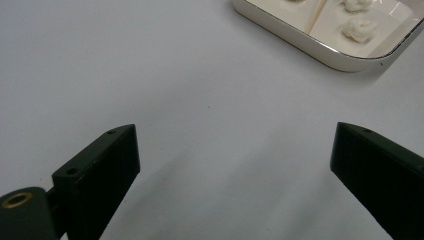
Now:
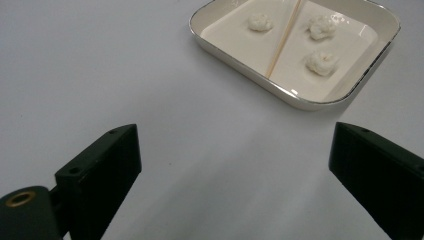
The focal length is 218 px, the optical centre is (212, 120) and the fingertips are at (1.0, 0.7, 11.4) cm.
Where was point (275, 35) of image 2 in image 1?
[310, 5]
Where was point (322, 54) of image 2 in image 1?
[359, 21]
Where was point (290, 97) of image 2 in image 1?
[332, 53]
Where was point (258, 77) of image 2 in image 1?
[298, 34]
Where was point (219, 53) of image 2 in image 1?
[258, 12]
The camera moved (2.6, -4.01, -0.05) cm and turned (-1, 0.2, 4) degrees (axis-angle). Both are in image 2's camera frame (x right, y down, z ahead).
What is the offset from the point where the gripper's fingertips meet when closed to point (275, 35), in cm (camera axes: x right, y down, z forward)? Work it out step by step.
Match in image 1: (310, 5)
Lens distortion: small
Corrected for the turn = (310, 5) rotated by (1, -0.2, -4) degrees = (302, -6)
Disparity in y = -6 - 35 = -41 px
Pixels from centre = -6 - 120 = -126 px
Depth = (focal length * move down - pixels from centre * move ahead) / disparity = (218 * (-4.01) - (-126) * (-0.05)) / (-41) = (-874.18 - 6.3) / (-41) = -880.48 / (-41) = 21.5 cm
Right of the camera = (x - centre x) * depth / focal length = (275 - 212) * 21.5 / 218 = 6.2 cm
Down from the camera = (y - centre y) * depth / focal length = (35 - 120) * 21.5 / 218 = -8.4 cm
From the fingertips = (right, down, depth) - fingertips = (6.2, -8.4, 21.5) - (1.0, 0.7, 11.4) = (5.2, -9.1, 10.1) cm
Between the fingers? no
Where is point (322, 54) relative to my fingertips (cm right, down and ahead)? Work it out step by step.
Match in image 1: (359, 21)
Lens distortion: small
Corrected for the turn = (359, 21) rotated by (1, -0.2, -4) degrees = (352, 7)
Disparity in y = 7 - 54 = -47 px
Pixels from centre = 7 - 120 = -113 px
Depth = (focal length * move down - pixels from centre * move ahead) / disparity = (218 * (-4.01) - (-113) * (-0.05)) / (-47) = (-874.18 - 5.65) / (-47) = -879.83 / (-47) = 18.7 cm
Right of the camera: about 9.6 cm
Down from the camera: about -5.7 cm
From the fingertips = (right, down, depth) - fingertips = (9.6, -5.7, 18.7) - (1.0, 0.7, 11.4) = (8.6, -6.4, 7.3) cm
Between the fingers? no
